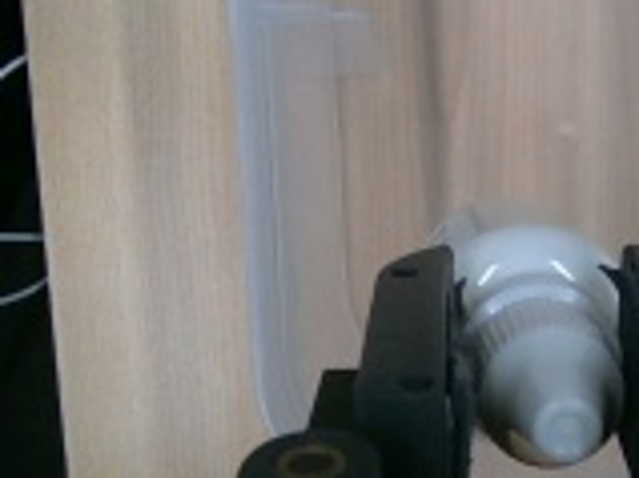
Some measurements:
**Question:** What's the as-the-crow-flies distance from the spot at 78,347 to the spot at 572,70? [millimeters] Format: JSON
**Answer:** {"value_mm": 169}

**Question:** What's the as-the-crow-flies distance from the spot at 54,263 to the spot at 146,86? [millimeters] Format: JSON
**Answer:** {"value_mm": 59}

**Question:** What's the as-the-crow-flies distance from the spot at 10,383 to the spot at 327,467? [millimeters] Format: JSON
**Answer:** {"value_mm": 290}

**Question:** In terms of distance to the camera, which is greater: the spot at 78,347 or the spot at 327,467? Format: JSON
**Answer:** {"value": "spot at 78,347"}

**Question:** Give me the range from the camera to the spot at 158,431. [millimeters] Format: JSON
**Answer:** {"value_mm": 276}

**Question:** Is the spot at 572,70 in excess of 400 mm from the lens? Format: JSON
**Answer:** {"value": false}

**Question:** Depth check: which is nearer the camera, the spot at 10,383 or the spot at 146,86? Format: JSON
**Answer:** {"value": "spot at 146,86"}

